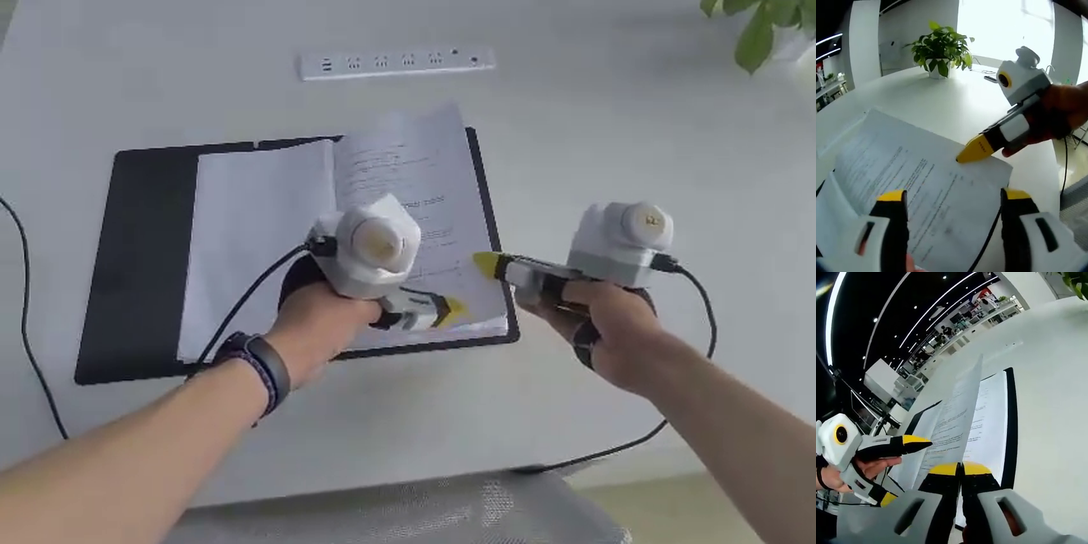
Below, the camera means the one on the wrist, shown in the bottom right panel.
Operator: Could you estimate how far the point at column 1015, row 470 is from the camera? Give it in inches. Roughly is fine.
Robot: about 4 inches
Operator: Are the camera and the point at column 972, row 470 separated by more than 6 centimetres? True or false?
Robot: true
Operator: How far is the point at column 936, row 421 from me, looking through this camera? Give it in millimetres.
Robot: about 337 millimetres
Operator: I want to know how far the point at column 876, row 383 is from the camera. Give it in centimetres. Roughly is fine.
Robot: about 382 centimetres
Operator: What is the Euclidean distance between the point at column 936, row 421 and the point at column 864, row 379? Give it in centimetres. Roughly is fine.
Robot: about 514 centimetres
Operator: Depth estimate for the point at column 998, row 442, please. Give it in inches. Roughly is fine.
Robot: about 6 inches
